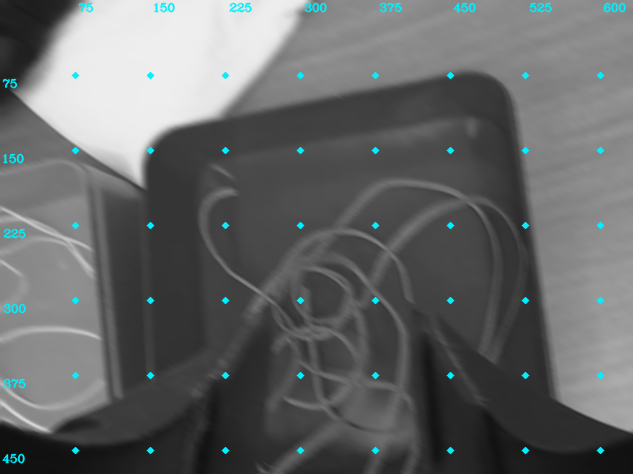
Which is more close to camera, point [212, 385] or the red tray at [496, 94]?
I'd say point [212, 385].
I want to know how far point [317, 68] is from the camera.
33.2 centimeters from the camera.
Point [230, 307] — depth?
It's roughly 32.0 centimeters from the lens.
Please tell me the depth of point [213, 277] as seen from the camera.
It's 32.4 centimeters away.
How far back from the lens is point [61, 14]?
Approximately 33.5 centimeters.
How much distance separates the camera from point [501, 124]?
27.8 centimeters, roughly.
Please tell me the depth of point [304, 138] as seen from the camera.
It's 31.3 centimeters away.
